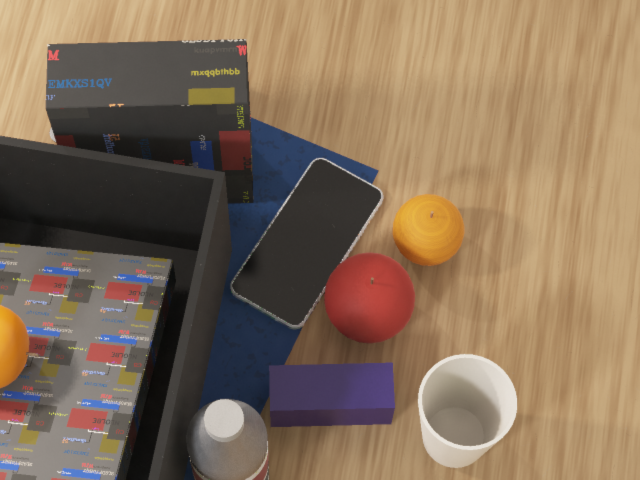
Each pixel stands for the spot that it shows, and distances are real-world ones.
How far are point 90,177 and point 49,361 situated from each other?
160 millimetres

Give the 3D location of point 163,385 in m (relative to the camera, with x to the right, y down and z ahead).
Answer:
(-0.139, 0.129, 1.363)

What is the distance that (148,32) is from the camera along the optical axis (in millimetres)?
1504

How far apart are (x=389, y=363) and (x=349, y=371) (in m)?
0.035

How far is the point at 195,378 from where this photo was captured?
4.246 feet

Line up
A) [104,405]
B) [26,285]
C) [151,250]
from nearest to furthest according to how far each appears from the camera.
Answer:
[104,405], [26,285], [151,250]

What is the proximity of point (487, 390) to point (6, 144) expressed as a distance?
45.3cm

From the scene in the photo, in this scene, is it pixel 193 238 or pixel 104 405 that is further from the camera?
pixel 193 238

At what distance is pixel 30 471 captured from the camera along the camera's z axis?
1188 mm

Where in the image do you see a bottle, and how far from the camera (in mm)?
[228, 442], 1176 mm

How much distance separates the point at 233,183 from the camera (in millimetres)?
1393

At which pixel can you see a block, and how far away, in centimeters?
(331,394), 131.2 centimeters

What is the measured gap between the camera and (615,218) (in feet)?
4.715

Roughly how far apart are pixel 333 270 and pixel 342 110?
16.9cm

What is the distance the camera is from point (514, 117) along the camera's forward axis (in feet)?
4.842

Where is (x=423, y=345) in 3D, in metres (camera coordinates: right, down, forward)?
(0.093, 0.095, 1.386)

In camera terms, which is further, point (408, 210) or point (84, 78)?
point (408, 210)

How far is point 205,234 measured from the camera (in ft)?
4.064

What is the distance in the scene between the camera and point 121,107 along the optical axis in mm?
1248
